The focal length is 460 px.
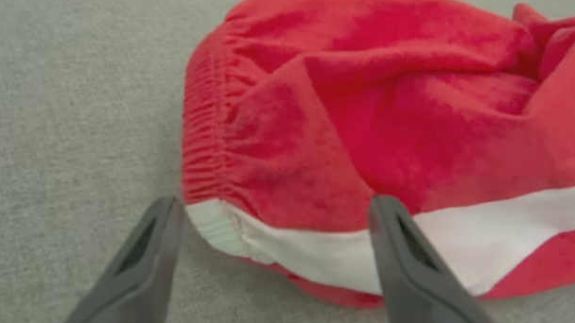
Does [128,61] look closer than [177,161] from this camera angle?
No

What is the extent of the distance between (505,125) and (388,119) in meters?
0.04

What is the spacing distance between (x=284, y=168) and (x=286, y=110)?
1.6 centimetres

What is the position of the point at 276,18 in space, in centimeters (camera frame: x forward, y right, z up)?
(16.1, -0.4, 4.9)

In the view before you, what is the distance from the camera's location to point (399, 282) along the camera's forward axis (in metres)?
0.08

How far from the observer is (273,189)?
0.13m

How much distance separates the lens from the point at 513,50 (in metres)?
0.20

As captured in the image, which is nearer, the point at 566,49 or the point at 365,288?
the point at 365,288

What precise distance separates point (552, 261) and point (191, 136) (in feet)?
0.45

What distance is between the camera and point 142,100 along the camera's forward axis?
19.4 centimetres

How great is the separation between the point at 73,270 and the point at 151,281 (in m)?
0.07

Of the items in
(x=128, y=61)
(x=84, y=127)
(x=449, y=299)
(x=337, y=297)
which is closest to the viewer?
(x=449, y=299)

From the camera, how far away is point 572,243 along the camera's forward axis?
0.573ft

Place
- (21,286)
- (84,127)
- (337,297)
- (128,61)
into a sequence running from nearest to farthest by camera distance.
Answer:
(21,286), (337,297), (84,127), (128,61)

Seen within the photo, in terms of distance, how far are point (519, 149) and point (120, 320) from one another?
0.13 m

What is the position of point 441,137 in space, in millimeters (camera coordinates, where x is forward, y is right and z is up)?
(156, 50, 8)

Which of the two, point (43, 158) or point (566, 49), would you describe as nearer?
point (43, 158)

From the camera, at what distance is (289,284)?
6.08 inches

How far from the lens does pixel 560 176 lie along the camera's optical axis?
0.508 ft

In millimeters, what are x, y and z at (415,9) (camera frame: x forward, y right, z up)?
(187, 50, 60)

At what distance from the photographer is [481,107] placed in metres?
0.15

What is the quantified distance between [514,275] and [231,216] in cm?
10.5

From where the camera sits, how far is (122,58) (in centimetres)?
21.2
